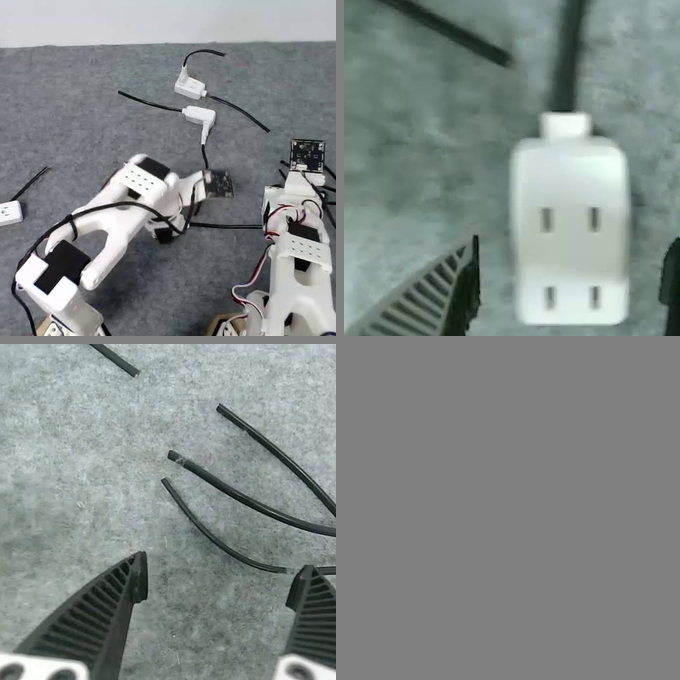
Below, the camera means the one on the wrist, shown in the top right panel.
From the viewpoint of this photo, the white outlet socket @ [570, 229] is one hundred twenty-four millimetres away.
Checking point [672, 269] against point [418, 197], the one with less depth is point [672, 269].
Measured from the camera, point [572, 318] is one hundred twenty-nine millimetres away.
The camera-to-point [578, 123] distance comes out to one hundred twenty-eight millimetres.
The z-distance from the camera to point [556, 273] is one hundred twenty-seven millimetres.
